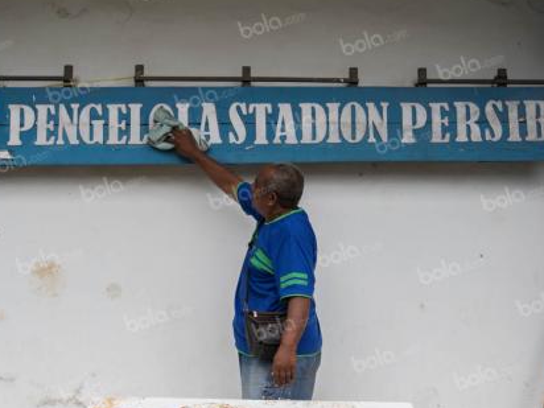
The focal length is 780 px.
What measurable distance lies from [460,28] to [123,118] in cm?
156

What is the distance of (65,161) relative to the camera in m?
3.29

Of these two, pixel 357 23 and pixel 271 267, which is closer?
pixel 271 267

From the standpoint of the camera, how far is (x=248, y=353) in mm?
2890

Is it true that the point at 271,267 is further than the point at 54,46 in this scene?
No

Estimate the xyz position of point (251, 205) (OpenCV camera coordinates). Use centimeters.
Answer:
(-8, 1, 311)

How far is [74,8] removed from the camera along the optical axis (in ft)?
11.6

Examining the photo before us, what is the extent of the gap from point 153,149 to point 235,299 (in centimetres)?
76

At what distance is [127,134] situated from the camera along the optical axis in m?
3.32

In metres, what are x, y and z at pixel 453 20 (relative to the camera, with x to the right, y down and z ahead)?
(0.82, -0.83, 3.59)

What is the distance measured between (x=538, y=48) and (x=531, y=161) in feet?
1.74

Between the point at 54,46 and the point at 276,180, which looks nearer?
the point at 276,180

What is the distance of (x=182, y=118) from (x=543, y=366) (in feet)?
6.13

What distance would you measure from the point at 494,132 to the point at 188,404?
1942 mm

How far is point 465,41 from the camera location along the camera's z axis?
11.7 ft

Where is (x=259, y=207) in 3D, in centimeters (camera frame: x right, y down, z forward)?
(-5, 1, 291)

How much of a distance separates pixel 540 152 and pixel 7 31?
240 cm

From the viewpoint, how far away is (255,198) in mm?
2912

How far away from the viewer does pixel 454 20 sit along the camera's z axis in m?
3.59

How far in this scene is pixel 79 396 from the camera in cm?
331

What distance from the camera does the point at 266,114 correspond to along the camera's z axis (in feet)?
11.0
